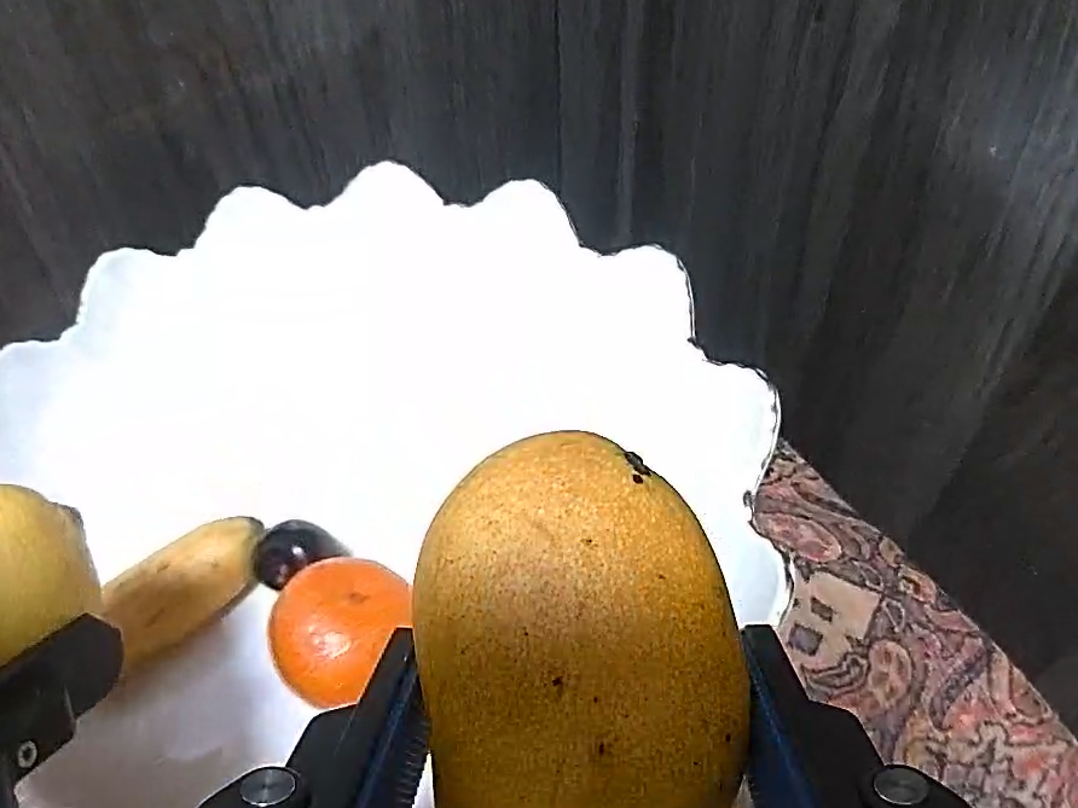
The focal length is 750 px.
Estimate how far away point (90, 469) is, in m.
0.240
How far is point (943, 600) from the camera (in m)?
0.239
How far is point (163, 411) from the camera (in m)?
0.259
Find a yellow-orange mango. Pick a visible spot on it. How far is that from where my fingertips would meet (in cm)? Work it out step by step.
Where the fingertips would meet: pixel (586, 652), depth ≈ 12.9 cm
Yellow-orange mango: pixel (580, 680), depth ≈ 9.0 cm
Ahead = object depth − fingertip depth = 9.0 − 12.9 = -3.9 cm
Right of the fingertips ≈ -0.1 cm
Down from the fingertips ≈ -0.7 cm
Straight-line distance = √(ahead² + right² + down²) = √((-3.9)² + (-0.1)² + (-0.7)²) = 4.0 cm
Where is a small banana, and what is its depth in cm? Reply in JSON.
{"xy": [178, 588], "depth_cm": 21.3}
